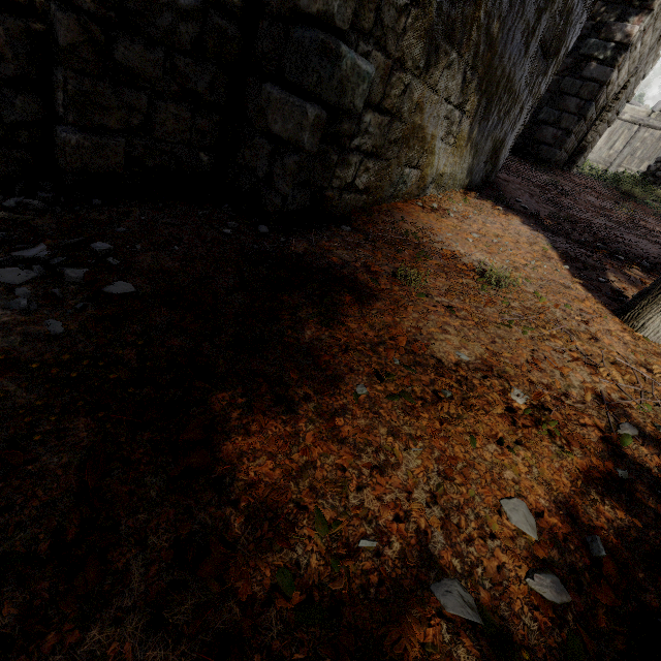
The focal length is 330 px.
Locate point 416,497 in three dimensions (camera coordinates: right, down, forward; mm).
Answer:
(355, 688, 1362)

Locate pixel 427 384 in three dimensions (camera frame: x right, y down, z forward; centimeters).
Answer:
(56, 31, 191)

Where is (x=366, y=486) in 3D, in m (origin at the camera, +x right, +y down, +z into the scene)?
(0.15, 0.64, 1.35)

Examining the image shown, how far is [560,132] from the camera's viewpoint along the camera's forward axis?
9.89 m

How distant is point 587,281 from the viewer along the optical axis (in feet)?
13.2

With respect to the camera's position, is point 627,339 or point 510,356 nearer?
point 510,356

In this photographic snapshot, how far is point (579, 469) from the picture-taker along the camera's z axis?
5.57ft

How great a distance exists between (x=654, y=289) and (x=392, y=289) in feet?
7.90

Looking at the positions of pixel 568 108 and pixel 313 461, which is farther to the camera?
pixel 568 108

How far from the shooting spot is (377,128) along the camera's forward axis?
3.55 metres

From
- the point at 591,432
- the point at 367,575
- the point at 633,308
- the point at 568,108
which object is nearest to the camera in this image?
the point at 367,575

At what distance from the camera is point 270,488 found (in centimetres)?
127

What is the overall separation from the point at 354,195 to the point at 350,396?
9.82 ft

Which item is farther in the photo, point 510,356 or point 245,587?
point 510,356

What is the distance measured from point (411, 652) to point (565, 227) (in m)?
6.76

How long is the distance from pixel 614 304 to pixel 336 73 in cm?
361

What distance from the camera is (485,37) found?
12.9ft

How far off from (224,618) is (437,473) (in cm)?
95

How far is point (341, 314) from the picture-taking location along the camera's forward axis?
227 centimetres

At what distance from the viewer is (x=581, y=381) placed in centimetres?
220

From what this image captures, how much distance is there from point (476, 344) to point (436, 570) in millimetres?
1494

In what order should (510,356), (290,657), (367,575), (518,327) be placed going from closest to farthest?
(290,657) < (367,575) < (510,356) < (518,327)

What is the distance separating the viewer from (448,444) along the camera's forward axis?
1613 mm
